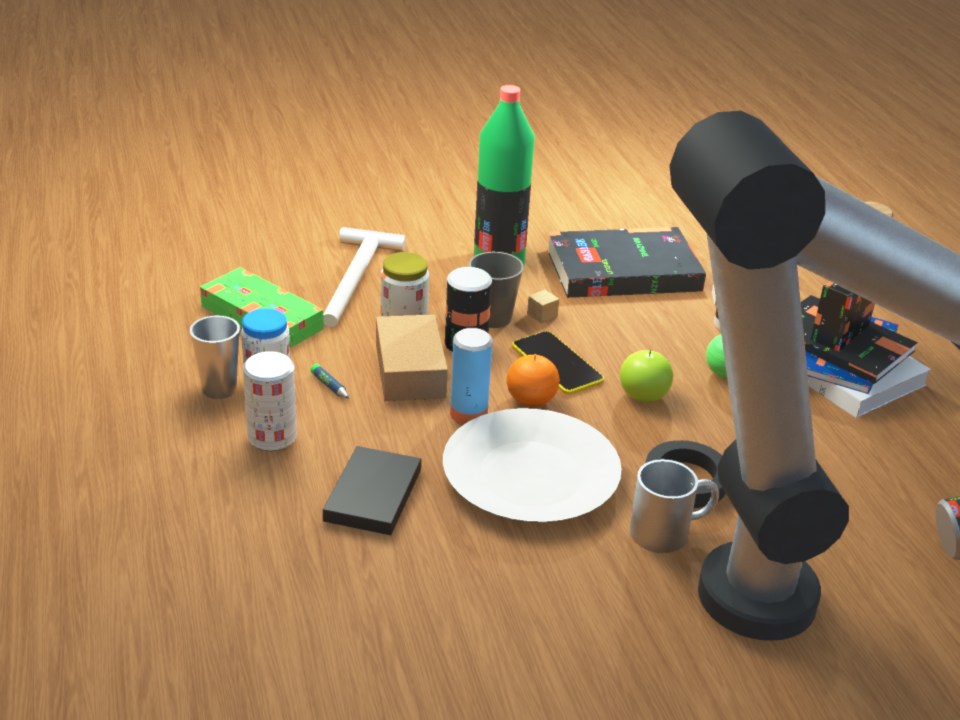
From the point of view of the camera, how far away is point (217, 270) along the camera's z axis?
209.5 cm

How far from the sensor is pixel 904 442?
5.900 ft

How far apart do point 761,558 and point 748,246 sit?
438 millimetres

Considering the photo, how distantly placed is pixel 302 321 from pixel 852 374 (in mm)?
815

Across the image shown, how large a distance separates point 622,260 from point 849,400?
1.517ft

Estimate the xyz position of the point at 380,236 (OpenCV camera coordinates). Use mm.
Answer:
(-169, -210, 2166)

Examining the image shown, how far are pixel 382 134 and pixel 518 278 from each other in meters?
0.742

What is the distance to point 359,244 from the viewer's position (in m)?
2.179

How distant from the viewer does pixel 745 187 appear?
112.0cm

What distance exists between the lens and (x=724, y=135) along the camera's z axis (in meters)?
1.172

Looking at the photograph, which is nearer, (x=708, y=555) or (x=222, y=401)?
(x=708, y=555)

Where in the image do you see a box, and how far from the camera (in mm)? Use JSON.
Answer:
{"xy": [411, 358], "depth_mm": 1821}

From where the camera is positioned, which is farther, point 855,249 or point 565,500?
point 565,500

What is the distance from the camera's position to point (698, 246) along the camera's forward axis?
2242mm

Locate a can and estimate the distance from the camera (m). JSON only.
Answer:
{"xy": [470, 375], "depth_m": 1.726}

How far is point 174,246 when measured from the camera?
7.064 feet

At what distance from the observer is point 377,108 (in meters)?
2.669

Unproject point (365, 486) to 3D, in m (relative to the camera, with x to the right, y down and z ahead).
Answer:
(-0.146, 0.162, 1.631)

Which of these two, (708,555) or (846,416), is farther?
(846,416)
